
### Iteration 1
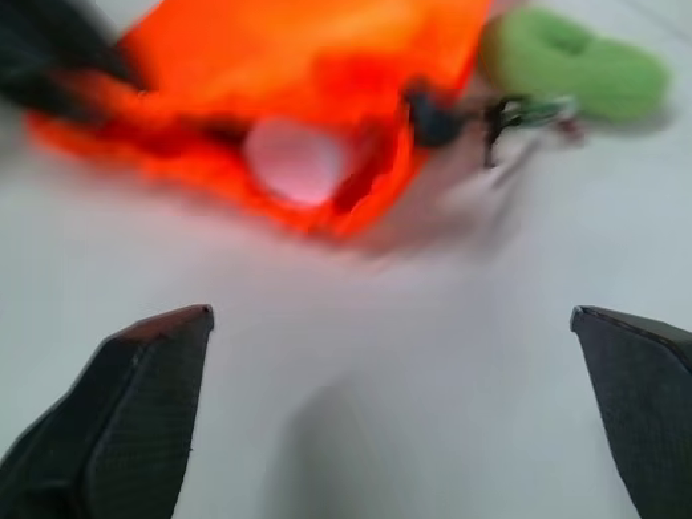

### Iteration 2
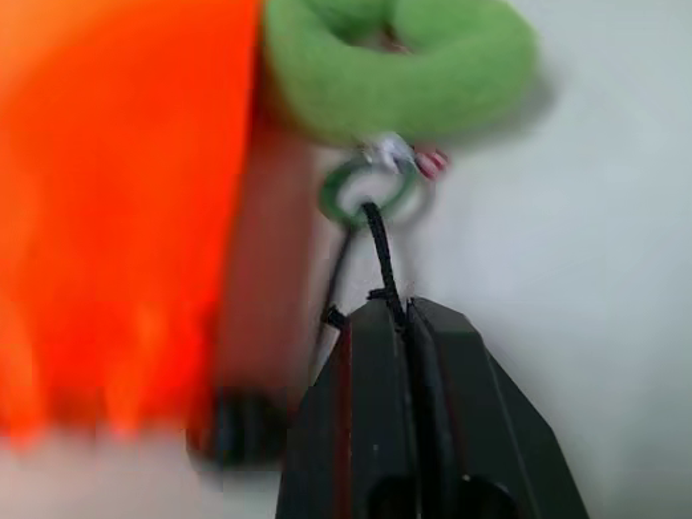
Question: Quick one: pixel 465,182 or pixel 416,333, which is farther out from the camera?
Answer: Pixel 465,182

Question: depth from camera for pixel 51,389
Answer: 82mm

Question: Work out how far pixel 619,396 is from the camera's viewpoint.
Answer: 92mm

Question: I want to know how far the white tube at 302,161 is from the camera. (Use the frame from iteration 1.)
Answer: 152mm

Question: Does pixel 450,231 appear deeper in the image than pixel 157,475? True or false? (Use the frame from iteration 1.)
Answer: True

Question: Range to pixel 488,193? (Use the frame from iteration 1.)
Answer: 180mm

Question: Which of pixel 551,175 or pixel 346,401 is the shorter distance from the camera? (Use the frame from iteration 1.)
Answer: Pixel 346,401

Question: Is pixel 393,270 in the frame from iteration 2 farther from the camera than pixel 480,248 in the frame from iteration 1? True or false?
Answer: False

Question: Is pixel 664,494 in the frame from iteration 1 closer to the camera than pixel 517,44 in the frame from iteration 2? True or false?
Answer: True

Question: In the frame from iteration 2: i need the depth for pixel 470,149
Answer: 120mm

